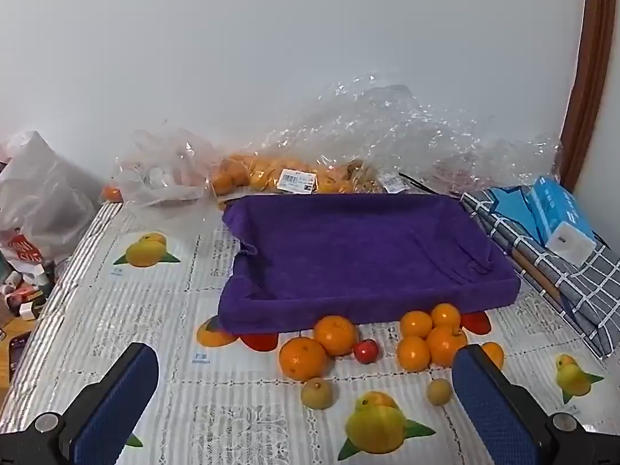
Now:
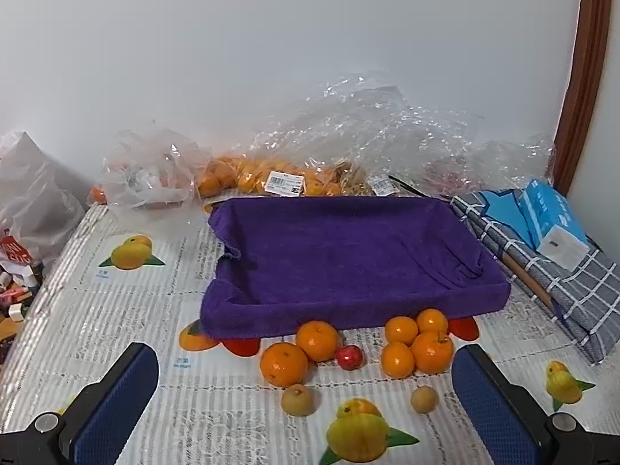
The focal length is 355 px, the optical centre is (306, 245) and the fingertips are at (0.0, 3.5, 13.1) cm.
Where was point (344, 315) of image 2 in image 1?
[360, 310]
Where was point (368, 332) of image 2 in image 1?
[383, 327]
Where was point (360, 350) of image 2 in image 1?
[376, 344]
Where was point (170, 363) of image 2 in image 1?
[189, 359]
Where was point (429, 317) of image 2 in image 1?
[443, 311]
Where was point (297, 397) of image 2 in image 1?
[317, 390]
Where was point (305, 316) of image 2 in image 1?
[323, 311]
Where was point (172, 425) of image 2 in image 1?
[192, 420]
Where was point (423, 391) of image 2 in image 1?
[438, 383]
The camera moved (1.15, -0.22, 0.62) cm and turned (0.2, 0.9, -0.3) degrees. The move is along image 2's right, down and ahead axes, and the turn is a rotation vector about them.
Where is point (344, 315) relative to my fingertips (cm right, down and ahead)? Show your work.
Same point in image 1: (360, 310)
Lens distortion: too large to triangulate
Estimated depth ≈ 34.4 cm
Right of the camera = (x - centre x) * depth / focal length = (344 - 306) * 34.4 / 355 = 3.7 cm
Down from the camera = (y - centre y) * depth / focal length = (315 - 245) * 34.4 / 355 = 6.8 cm
Offset = (right, down, depth) - fingertips = (3.7, 6.8, 34.4) - (0.0, 3.5, 13.1) = (3.7, 3.3, 21.3) cm
If I closed now, would that point be between the fingertips? no
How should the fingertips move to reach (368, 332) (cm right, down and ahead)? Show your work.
Same point in image 1: (383, 327)
Lens distortion: small
Without the rotation = (383, 327) rotated by (-0.2, -0.9, 0.3) degrees = (377, 328)
Shift in x = 377 - 368 = 9 px, too small to triangulate
Estimated depth ≈ 35.8 cm
Right of the camera ≈ 6.5 cm
Down from the camera ≈ 9.1 cm
Offset = (right, down, depth) - fingertips = (6.5, 9.1, 35.8) - (0.0, 3.5, 13.1) = (6.5, 5.6, 22.7) cm
If I closed now, would that point be between the fingertips? no
